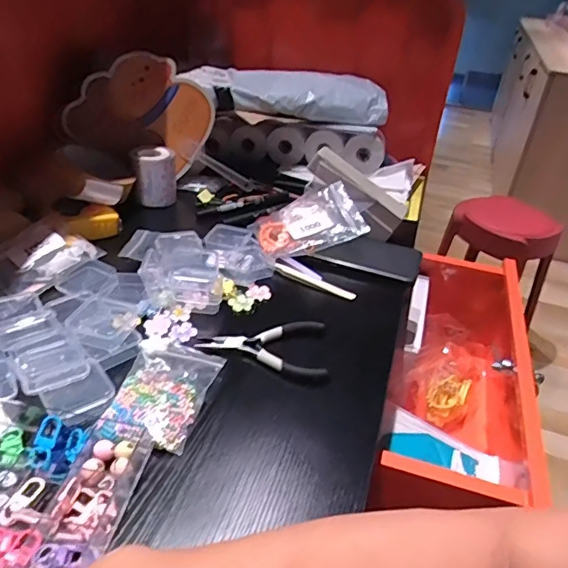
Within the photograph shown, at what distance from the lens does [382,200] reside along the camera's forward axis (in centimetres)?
58.9

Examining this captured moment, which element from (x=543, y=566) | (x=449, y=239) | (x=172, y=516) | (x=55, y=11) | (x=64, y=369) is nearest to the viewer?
(x=543, y=566)

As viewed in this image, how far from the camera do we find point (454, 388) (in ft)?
2.01

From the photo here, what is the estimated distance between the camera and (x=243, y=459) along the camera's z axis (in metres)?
0.35

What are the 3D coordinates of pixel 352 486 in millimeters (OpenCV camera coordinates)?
(47, 139, 349)

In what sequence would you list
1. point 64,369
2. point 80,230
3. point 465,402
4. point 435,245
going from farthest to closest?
point 435,245 > point 465,402 > point 80,230 > point 64,369

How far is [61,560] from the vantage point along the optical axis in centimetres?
27.8

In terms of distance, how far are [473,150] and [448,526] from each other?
2656mm

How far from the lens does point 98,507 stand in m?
0.30

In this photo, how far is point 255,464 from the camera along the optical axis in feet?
1.15

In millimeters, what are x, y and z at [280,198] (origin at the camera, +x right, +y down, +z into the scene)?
(-5, -114, 681)

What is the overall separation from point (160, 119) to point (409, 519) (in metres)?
0.56

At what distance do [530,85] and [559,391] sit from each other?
1.20 meters

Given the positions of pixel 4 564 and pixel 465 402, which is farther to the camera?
pixel 465 402

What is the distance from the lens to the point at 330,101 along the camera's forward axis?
2.263ft

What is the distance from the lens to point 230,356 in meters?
0.43

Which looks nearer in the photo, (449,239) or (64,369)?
(64,369)

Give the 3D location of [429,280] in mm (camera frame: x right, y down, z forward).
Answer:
(200, -5, 699)

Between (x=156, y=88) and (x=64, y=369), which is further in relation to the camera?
(x=156, y=88)

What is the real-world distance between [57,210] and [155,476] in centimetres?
33.0

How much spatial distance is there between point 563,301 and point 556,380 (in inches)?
16.40

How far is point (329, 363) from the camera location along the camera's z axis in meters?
0.43

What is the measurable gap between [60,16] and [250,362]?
585 millimetres
